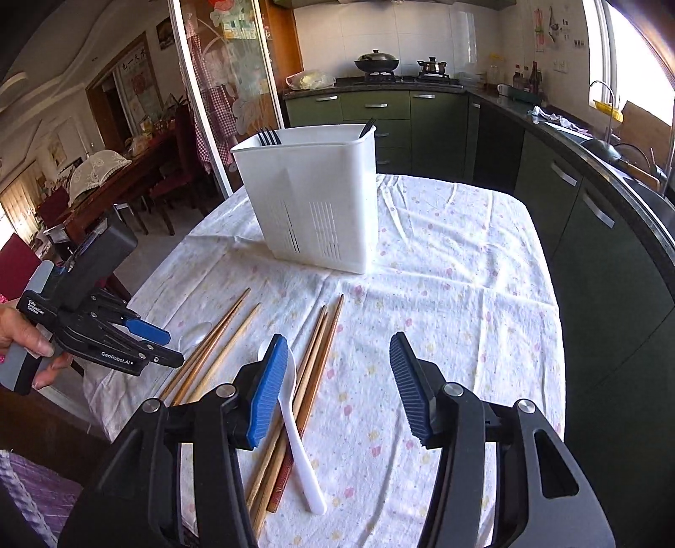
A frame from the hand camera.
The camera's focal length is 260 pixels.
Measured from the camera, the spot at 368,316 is ten inches away.
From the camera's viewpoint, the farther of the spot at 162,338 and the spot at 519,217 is the spot at 519,217.
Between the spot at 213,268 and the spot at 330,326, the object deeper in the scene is the spot at 213,268.
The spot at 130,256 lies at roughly seventy-two inches from the camera.
